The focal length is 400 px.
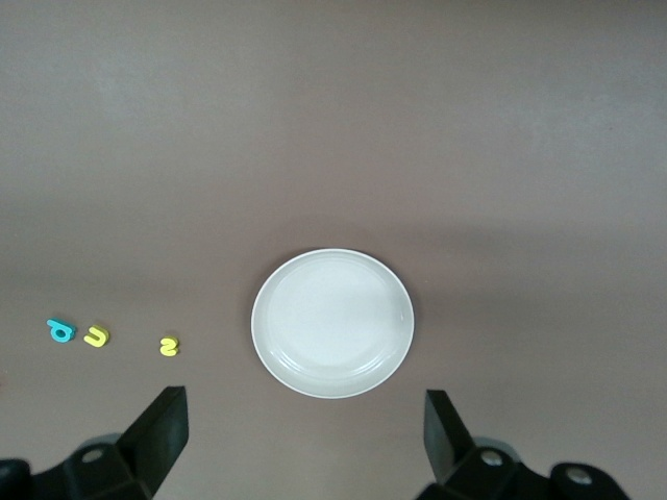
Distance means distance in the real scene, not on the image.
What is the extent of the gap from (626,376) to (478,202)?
0.329 meters

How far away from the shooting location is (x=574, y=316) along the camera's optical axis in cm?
52.3

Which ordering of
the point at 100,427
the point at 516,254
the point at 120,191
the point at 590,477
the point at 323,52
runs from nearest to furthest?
1. the point at 590,477
2. the point at 323,52
3. the point at 120,191
4. the point at 516,254
5. the point at 100,427

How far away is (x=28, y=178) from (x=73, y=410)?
30.9cm

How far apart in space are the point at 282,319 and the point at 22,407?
374 millimetres

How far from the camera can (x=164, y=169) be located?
1.519ft

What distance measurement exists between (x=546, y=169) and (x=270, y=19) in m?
0.357

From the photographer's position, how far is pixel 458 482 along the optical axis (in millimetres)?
95

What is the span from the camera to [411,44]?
0.438 meters

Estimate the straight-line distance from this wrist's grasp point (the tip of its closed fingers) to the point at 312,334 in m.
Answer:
0.356

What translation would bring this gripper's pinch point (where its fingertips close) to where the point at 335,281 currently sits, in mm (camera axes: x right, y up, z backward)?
(10, 23, -335)

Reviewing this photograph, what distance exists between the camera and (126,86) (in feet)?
1.444

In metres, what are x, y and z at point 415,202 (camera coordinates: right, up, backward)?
(0.094, 0.058, -0.481)

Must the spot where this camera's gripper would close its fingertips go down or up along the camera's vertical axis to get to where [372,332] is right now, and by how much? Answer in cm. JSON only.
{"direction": "down", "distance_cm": 4.4}

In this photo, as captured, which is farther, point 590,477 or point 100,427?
point 100,427

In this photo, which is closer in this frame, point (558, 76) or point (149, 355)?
point (558, 76)

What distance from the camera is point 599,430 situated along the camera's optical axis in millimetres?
566

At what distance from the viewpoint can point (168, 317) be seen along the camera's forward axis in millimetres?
508

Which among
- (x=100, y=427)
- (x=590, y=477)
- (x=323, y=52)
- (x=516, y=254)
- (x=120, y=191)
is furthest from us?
(x=100, y=427)

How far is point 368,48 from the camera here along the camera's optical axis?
43.8cm

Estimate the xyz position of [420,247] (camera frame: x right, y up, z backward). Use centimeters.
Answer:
(10.3, 0.5, -49.5)

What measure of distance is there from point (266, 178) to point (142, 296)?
0.216m

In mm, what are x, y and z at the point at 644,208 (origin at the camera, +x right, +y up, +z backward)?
(380, 53, -491)

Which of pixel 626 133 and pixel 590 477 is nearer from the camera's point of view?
pixel 590 477

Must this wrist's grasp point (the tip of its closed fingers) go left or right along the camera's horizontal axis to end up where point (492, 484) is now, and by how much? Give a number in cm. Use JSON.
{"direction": "right", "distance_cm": 4.8}

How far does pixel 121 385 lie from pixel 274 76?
1.439 ft

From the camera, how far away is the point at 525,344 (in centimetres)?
53.1
